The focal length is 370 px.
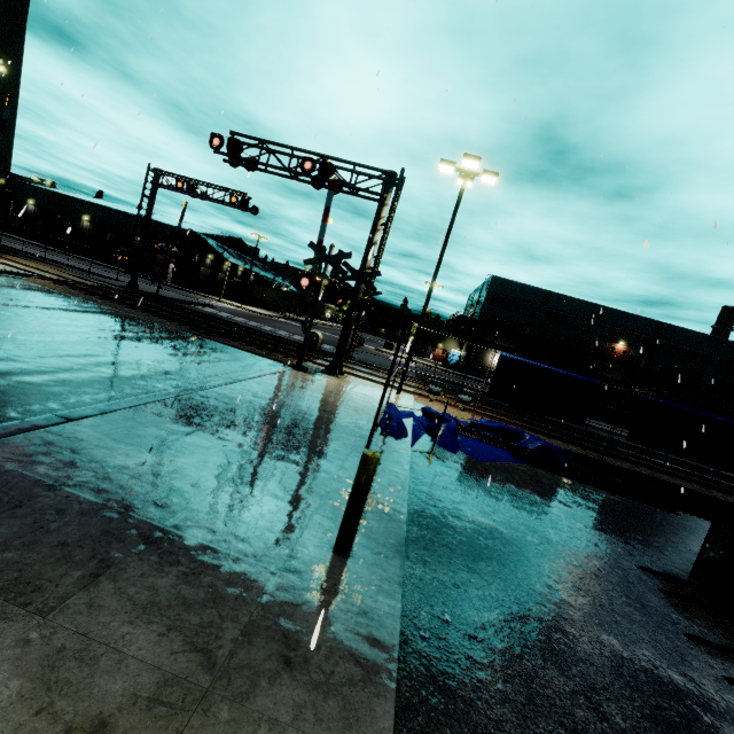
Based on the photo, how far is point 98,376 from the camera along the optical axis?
816 centimetres

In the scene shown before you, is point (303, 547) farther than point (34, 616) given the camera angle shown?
Yes

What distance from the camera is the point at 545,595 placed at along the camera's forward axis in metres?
4.80

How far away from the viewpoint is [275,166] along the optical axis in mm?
15523

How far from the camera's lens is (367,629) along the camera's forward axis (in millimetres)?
3246

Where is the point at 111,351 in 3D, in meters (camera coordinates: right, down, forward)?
(-7.27, -0.44, 10.46)

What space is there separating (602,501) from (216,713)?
34.7 feet

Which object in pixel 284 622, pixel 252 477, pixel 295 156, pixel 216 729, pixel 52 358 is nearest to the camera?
pixel 216 729

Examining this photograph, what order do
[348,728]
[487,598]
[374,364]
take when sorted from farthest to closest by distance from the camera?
[374,364] → [487,598] → [348,728]

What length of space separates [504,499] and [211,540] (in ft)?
20.2

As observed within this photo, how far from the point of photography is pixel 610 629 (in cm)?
452

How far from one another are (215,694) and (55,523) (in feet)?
7.31

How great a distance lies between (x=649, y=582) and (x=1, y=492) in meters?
8.89

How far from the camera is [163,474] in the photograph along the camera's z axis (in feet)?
15.3

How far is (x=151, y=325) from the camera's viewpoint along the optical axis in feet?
54.4

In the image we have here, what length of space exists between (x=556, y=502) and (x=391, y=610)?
6.65 m

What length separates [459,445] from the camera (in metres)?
11.0

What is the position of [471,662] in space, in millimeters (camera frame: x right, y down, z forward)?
(975, 2744, 3410)

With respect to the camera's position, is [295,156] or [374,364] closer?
[295,156]

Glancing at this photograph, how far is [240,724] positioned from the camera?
88.8 inches

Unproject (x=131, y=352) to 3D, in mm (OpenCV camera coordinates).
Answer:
(-7039, -428, 10961)

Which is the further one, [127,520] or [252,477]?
[252,477]

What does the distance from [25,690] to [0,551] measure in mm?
1331
